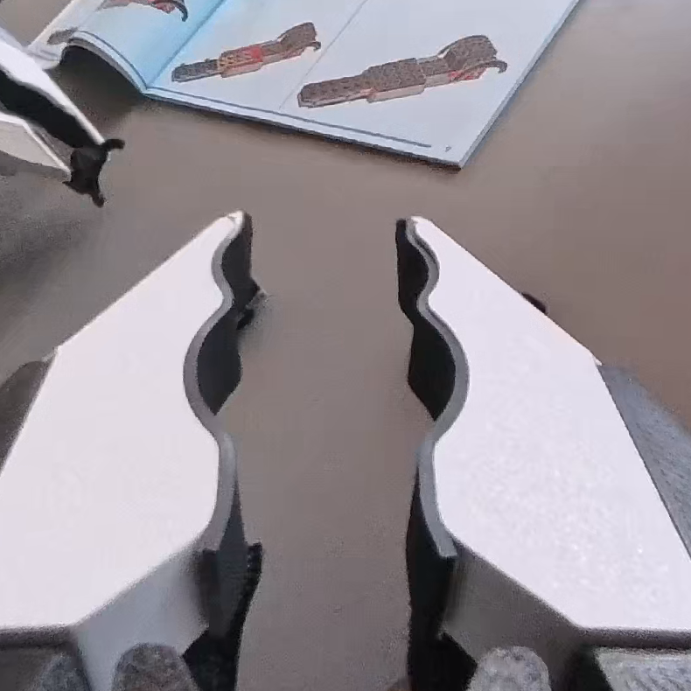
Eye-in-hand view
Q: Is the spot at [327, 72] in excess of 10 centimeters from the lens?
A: yes
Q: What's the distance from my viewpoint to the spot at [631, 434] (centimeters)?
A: around 8.7 centimeters
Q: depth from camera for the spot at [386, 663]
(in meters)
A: around 0.163 meters
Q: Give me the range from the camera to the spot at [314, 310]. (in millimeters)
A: around 224 millimeters
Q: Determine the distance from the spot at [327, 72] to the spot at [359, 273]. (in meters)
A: around 0.109 meters
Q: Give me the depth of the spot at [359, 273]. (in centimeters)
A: around 22.3 centimeters
